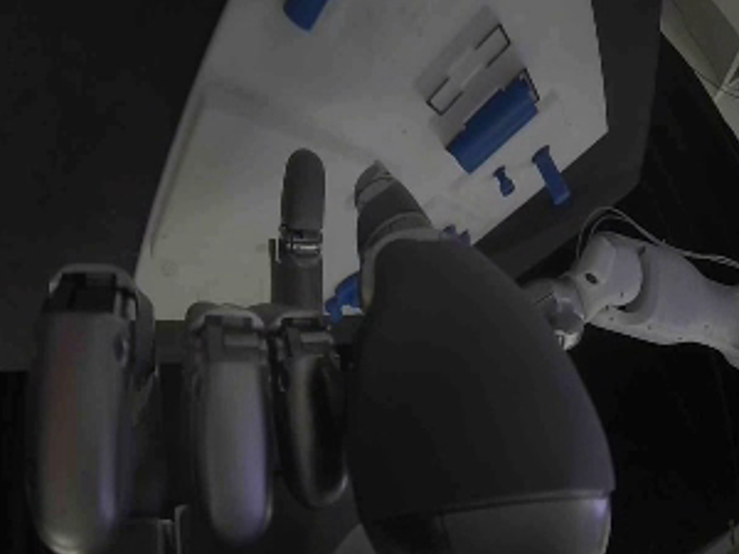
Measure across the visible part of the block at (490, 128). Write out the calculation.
Physical span ≈ 6.3 cm
Edges: (457, 161), (532, 87)
Span in pixels = sqrt((532 - 457)^2 + (161 - 87)^2) = 105 px
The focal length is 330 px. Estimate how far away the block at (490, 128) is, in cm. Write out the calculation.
Depth = focal length * physical span / span in pixels = 330 * 6.3 / 105 = 19.8 cm
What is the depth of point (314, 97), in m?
0.167
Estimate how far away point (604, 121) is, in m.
0.291
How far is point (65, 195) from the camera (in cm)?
14.9
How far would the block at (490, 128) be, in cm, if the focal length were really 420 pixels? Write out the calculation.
Depth = focal length * physical span / span in pixels = 420 * 6.3 / 105 = 25.2 cm
